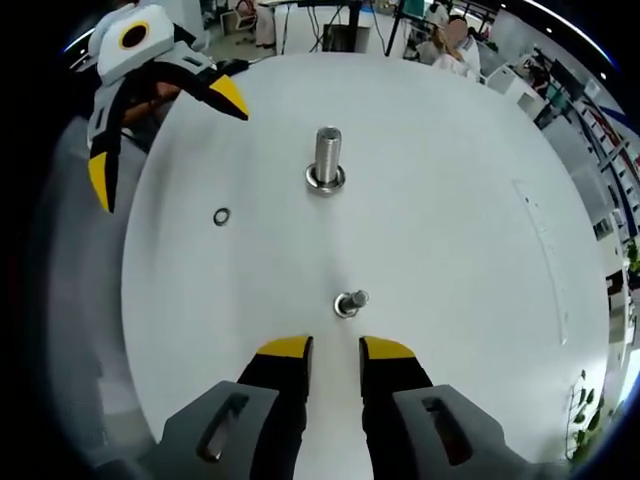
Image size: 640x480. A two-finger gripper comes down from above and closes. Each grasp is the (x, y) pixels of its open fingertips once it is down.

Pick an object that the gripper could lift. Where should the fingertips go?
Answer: [[302, 161], [350, 165]]

